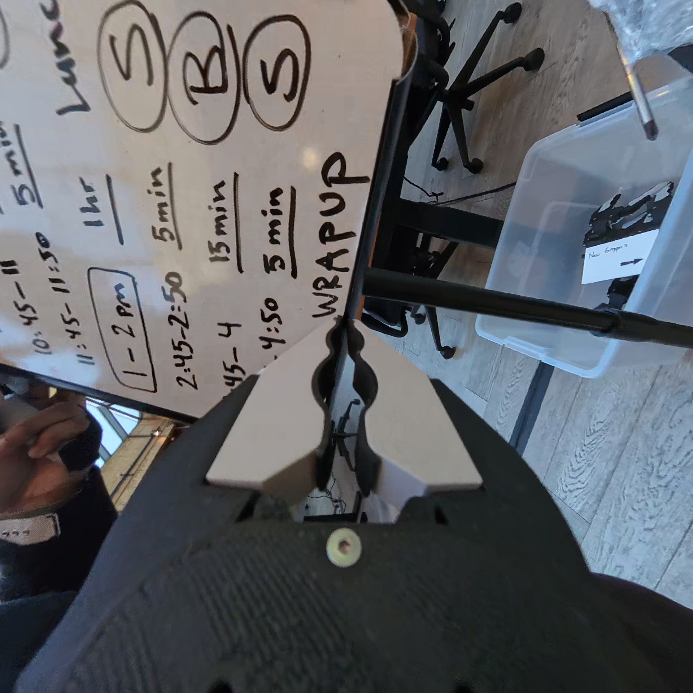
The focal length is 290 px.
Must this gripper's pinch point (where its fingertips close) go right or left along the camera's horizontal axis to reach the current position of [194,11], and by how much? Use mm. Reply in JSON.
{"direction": "left", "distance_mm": 60}

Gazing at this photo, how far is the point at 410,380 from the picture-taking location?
9.3 cm

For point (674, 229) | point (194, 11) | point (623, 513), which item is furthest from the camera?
point (623, 513)

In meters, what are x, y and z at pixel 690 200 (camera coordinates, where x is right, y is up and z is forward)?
(0.595, 0.252, 0.503)

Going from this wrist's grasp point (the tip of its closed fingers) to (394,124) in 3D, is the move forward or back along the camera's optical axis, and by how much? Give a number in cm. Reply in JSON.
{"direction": "back", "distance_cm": 3.6}

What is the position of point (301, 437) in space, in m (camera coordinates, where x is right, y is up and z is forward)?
(-0.011, -0.023, 0.074)

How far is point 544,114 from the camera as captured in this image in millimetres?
1159

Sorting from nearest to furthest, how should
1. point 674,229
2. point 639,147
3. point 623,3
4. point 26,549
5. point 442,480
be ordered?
1. point 442,480
2. point 623,3
3. point 26,549
4. point 674,229
5. point 639,147

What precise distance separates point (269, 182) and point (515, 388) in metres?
1.28

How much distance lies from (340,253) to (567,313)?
0.941 ft

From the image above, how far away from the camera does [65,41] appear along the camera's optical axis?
12.0cm

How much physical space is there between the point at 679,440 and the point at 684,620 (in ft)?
1.77

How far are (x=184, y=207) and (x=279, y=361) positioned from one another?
0.345ft

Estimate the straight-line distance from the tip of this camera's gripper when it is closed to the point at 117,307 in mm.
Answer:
140

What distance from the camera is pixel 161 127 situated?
132 millimetres

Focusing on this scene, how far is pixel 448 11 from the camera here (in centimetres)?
198.9

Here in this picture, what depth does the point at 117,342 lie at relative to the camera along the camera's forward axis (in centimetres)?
18.7

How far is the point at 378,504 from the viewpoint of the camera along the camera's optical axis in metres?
2.30

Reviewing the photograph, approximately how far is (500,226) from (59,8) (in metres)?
0.99

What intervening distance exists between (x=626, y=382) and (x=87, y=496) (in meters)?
1.16

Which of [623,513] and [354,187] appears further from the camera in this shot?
[623,513]

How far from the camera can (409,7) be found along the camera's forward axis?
3.507 ft

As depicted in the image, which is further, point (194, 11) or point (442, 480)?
point (194, 11)

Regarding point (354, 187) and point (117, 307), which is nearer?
point (354, 187)

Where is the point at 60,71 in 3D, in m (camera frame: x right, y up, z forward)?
(-0.123, 0.118, 0.125)

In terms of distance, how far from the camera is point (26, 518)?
246 mm

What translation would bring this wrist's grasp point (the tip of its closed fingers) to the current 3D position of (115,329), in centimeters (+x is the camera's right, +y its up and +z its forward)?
(-14.5, -0.4, 3.0)
